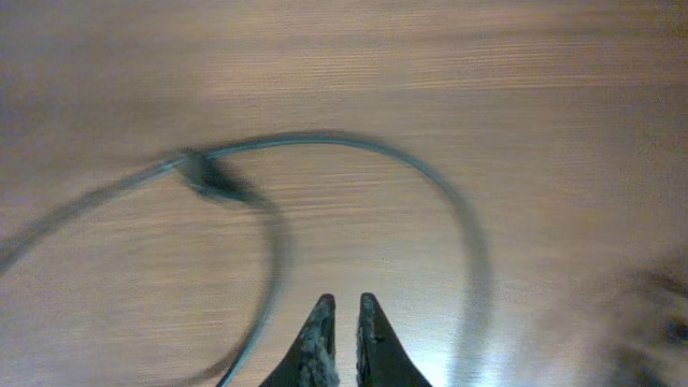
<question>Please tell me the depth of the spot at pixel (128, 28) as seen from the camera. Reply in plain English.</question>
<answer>24.9 cm or so.</answer>
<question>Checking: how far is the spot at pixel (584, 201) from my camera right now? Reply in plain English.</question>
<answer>Looks like 27.7 cm.</answer>
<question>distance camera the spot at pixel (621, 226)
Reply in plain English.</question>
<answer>Around 27.9 cm.</answer>
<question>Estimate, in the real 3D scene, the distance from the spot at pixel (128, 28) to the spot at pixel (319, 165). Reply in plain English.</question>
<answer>I get 17.0 cm.</answer>
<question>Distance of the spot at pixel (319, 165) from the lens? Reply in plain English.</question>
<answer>Roughly 25.6 cm.</answer>
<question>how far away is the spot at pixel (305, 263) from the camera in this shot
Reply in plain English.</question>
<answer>Approximately 24.9 cm.</answer>
